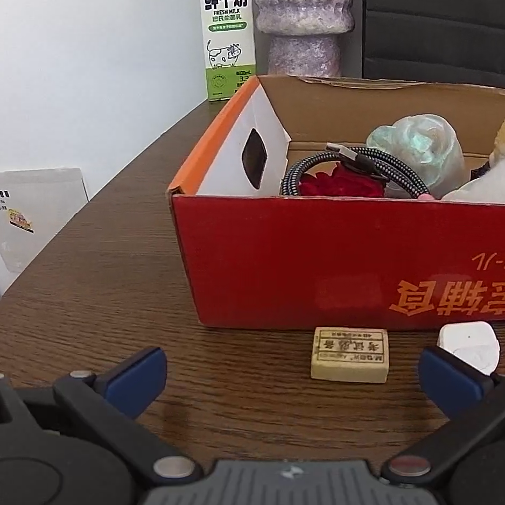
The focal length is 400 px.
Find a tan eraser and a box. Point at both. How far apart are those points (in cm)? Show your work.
Tan eraser: at (351, 362), depth: about 15.3 cm
Box: at (405, 267), depth: about 15.2 cm
Gap in the image plane: about 4.2 cm
Depth gap = 15.3 - 15.2 = 0.1 cm
Straight-line distance = sqrt(gap in the image plane^2 + depth gap^2) = sqrt(4.2^2 + 0.1^2) = 4.2 cm
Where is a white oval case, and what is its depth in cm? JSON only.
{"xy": [469, 345], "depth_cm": 15.3}
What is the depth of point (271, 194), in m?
0.260
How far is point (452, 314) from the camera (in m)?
0.168
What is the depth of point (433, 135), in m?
0.233
